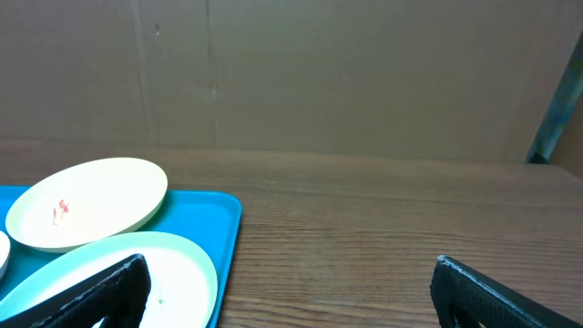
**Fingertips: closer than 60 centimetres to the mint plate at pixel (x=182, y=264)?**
Yes

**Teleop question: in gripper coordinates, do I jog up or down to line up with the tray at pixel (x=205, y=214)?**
Down

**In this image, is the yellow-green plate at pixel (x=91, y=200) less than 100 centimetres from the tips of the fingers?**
Yes

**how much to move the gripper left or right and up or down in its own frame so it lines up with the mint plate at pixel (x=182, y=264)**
Left by 11.8 centimetres / down by 16.5 centimetres

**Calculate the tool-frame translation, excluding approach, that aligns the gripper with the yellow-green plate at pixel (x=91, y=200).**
Left by 29.2 centimetres / down by 15.8 centimetres

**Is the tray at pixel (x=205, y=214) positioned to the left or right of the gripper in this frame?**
Left

